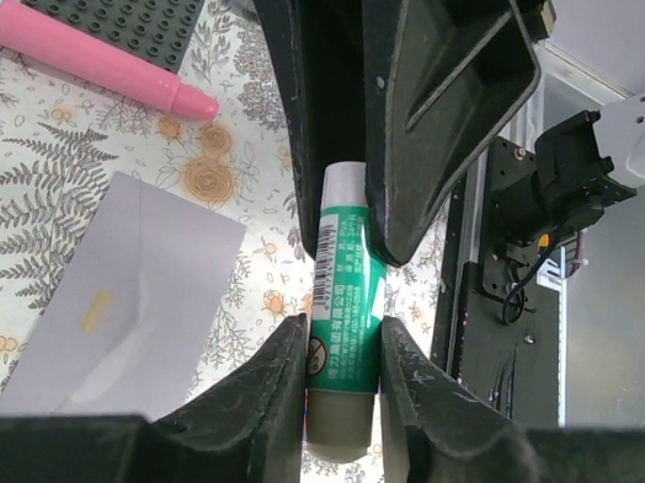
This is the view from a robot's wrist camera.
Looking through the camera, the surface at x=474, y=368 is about 486 millimeters away.
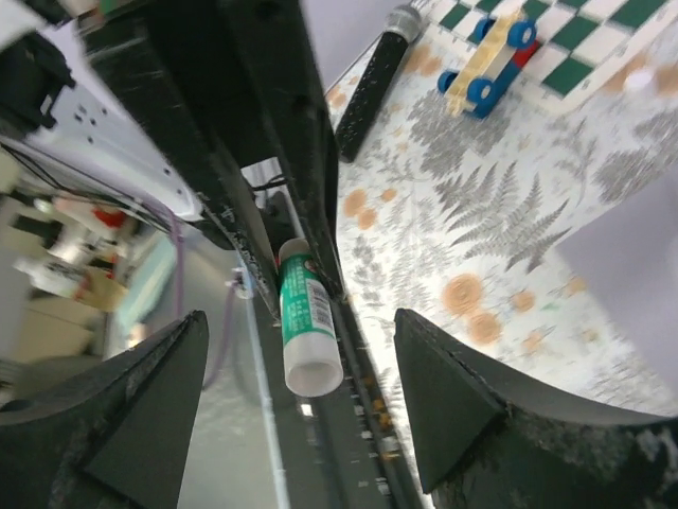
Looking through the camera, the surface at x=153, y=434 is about 90 millimeters away.
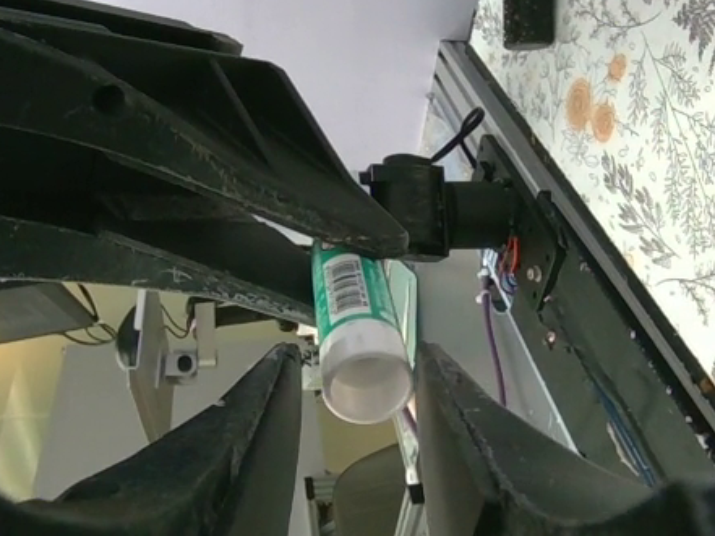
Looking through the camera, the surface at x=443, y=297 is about 873 millimeters away.
